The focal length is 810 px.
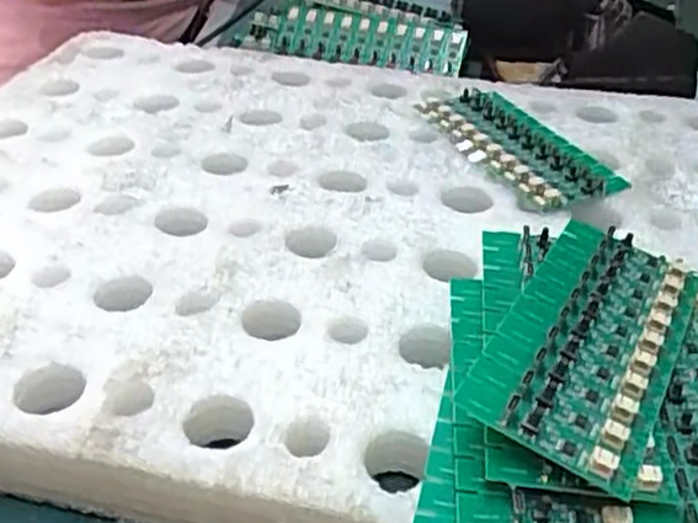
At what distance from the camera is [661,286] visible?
1.118 feet

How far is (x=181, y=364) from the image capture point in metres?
0.335

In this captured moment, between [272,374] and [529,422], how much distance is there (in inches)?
4.40

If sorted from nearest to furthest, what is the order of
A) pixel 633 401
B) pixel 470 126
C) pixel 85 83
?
pixel 633 401 → pixel 470 126 → pixel 85 83

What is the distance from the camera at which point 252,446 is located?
11.92 inches

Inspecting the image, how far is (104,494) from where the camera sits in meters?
0.307

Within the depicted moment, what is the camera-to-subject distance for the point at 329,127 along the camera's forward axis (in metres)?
0.508

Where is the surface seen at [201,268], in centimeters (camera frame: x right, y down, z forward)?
(-6.9, 0.3, 38.5)

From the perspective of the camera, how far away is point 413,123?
50.9cm

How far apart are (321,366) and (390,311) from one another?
46mm

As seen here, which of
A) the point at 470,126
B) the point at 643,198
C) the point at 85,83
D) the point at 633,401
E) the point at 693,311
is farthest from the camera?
the point at 85,83

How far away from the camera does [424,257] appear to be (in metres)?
0.396

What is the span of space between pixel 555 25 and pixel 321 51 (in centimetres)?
23.4

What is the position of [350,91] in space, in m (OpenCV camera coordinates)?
(0.001, -0.117, 0.555)

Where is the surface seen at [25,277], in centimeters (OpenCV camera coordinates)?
(-14.8, 0.7, 38.0)

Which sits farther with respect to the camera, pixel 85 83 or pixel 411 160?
pixel 85 83

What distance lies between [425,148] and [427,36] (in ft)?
0.536

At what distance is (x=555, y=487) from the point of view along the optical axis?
0.863 ft

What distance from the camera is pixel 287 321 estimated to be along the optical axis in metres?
0.358

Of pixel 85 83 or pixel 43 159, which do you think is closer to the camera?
pixel 43 159

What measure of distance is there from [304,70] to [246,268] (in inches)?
9.19

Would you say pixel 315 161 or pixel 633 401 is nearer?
pixel 633 401

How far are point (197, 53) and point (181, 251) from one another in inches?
9.60
